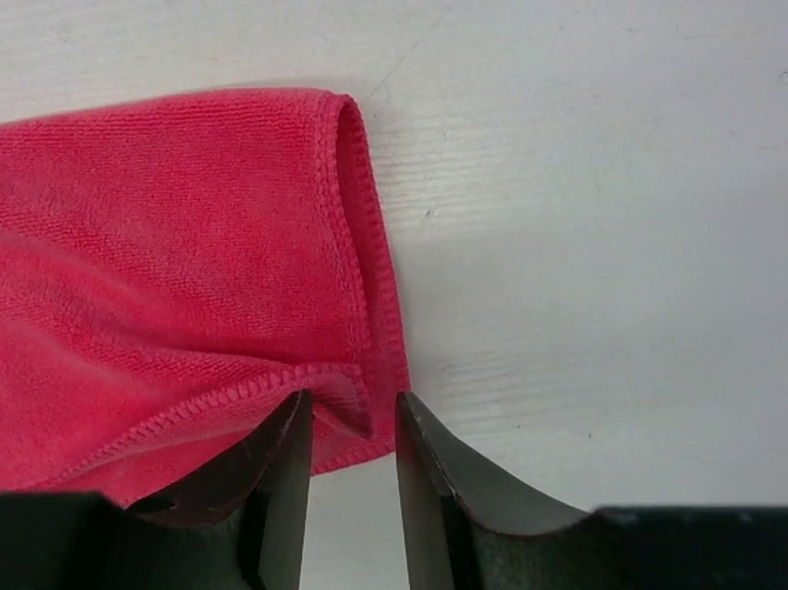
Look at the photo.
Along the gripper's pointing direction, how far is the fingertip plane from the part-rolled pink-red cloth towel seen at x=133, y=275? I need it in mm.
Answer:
50 mm or so.
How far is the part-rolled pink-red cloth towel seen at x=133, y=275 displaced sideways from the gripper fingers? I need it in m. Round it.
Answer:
Best guess: 0.07 m left.
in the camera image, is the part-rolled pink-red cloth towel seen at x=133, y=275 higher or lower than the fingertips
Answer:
In the camera image, the part-rolled pink-red cloth towel seen at x=133, y=275 appears higher than the fingertips.
